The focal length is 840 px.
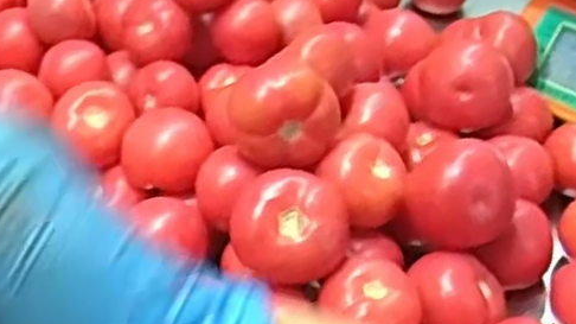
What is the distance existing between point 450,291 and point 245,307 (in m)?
0.400

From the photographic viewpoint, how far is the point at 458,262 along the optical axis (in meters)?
0.612

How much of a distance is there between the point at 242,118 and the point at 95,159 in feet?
0.479

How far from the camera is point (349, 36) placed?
704mm

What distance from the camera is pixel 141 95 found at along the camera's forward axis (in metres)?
0.715

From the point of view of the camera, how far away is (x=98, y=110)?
0.681 m

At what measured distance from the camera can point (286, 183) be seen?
58.4 centimetres

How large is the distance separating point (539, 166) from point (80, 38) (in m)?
0.415

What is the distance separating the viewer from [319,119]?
0.613m

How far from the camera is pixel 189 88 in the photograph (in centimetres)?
72.6

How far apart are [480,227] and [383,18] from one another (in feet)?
1.008

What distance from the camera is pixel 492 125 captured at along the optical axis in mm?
731

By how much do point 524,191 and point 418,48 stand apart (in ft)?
0.645

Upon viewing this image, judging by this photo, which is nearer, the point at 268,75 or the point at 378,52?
the point at 268,75

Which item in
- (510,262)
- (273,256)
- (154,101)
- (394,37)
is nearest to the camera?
(273,256)

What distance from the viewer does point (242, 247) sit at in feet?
1.917

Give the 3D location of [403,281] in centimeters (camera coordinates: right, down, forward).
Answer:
(8.1, 8.5, 59.1)

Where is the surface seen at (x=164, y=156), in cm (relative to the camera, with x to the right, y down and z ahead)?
(-9.8, -0.5, 65.9)

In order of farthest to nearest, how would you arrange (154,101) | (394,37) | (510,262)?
(394,37) > (154,101) > (510,262)

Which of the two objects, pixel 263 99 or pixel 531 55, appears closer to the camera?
pixel 263 99

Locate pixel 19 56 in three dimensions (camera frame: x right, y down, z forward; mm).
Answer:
(-249, -98, 770)

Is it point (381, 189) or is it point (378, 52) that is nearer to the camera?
point (381, 189)

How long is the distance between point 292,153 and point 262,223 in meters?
0.063
